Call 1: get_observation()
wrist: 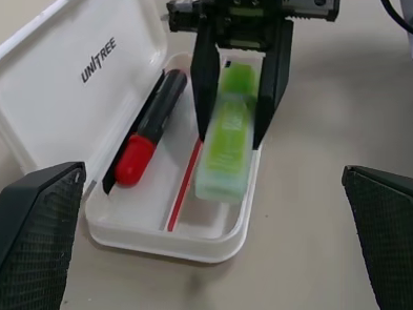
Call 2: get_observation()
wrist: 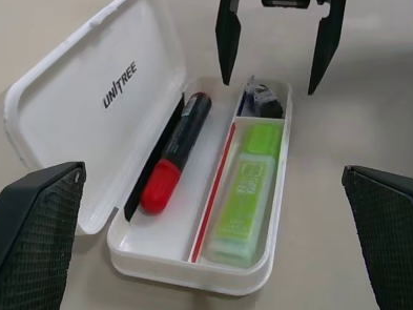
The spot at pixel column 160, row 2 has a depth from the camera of 310 mm.
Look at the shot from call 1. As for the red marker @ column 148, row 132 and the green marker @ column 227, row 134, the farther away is the red marker.
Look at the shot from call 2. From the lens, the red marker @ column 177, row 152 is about 279 mm away.
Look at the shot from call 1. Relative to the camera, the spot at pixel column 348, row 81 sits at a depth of 344 mm.
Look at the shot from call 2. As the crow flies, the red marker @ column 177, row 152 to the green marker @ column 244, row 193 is 55 mm.
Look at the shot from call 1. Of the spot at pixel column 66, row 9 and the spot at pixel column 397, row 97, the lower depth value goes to the spot at pixel column 66, row 9.
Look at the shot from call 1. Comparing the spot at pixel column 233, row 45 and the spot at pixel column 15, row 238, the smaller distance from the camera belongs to the spot at pixel column 15, row 238.
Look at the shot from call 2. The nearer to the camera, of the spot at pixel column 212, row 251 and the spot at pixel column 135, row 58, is the spot at pixel column 212, row 251.
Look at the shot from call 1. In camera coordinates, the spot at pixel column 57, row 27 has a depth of 224 mm.
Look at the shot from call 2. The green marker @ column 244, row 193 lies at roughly 254 mm from the camera.
